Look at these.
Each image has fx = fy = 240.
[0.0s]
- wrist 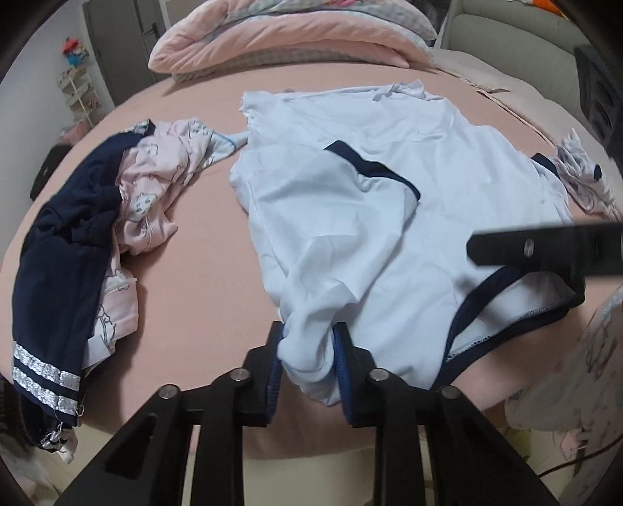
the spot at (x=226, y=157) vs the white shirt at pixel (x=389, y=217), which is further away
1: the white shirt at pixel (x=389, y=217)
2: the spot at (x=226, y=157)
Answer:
2
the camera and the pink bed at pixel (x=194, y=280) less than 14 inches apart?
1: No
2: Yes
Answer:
2
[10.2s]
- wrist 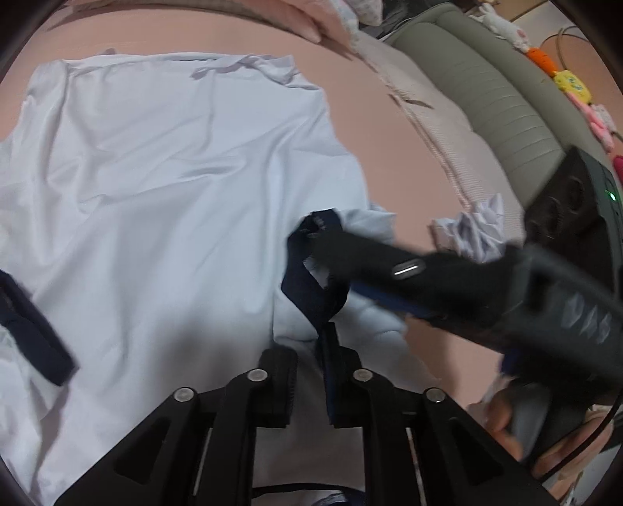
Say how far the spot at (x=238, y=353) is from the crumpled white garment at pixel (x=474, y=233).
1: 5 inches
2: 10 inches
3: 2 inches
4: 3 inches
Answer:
2
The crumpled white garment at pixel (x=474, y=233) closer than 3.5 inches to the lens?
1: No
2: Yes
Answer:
1
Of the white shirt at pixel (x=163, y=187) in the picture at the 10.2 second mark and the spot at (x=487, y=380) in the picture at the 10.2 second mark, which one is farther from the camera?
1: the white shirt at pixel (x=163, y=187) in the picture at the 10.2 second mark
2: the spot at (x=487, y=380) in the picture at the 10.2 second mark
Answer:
2
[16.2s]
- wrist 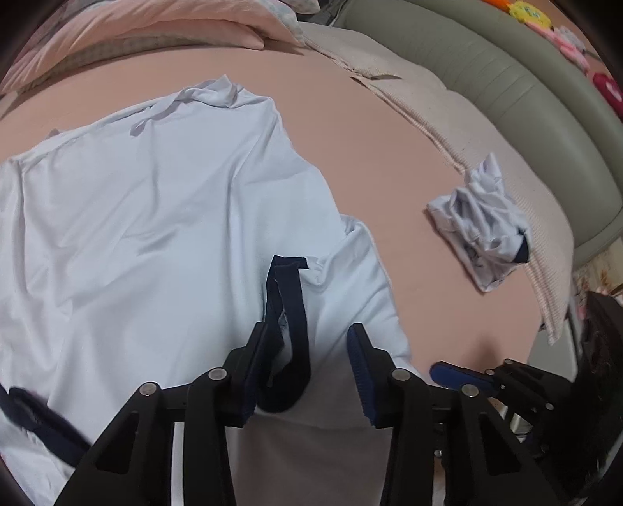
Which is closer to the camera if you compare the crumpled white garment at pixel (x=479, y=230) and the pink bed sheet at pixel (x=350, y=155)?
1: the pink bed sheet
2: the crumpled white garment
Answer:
2
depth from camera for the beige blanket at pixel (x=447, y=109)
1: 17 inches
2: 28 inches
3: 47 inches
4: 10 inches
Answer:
1
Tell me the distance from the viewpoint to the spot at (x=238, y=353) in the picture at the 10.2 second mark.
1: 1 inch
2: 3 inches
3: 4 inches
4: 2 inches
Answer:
3
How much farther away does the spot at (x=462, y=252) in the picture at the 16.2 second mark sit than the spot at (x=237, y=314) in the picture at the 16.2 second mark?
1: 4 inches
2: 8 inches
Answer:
1
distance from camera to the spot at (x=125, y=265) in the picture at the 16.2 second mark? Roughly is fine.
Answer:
5 inches
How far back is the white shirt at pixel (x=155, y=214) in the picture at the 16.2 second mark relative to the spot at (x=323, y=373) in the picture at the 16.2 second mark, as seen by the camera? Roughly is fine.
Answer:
1 inch
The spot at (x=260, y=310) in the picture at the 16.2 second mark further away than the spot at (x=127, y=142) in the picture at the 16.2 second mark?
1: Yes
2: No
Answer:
2
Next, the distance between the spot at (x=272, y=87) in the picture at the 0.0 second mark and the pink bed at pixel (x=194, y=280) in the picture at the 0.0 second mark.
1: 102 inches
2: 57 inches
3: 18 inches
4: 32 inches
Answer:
3
